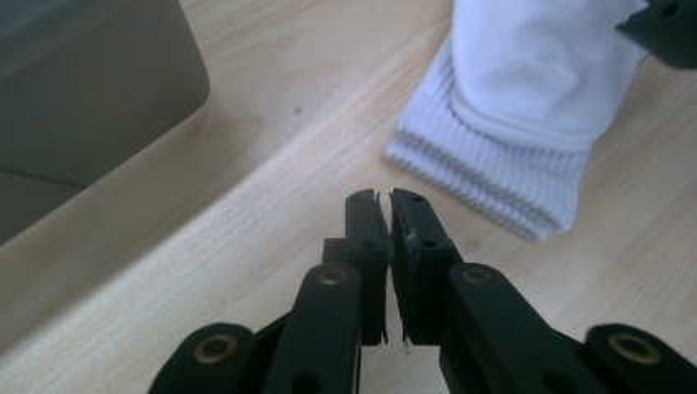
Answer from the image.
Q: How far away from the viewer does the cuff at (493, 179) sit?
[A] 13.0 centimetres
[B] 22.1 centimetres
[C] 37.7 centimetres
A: A
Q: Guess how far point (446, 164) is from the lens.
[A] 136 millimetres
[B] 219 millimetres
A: A
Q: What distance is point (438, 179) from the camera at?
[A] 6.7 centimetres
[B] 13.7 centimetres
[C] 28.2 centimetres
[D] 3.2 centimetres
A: B
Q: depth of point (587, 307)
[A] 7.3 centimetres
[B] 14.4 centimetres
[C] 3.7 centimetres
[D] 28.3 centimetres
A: B
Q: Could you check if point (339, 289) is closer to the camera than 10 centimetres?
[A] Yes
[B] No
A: A
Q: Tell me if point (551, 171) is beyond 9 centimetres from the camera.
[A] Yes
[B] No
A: A
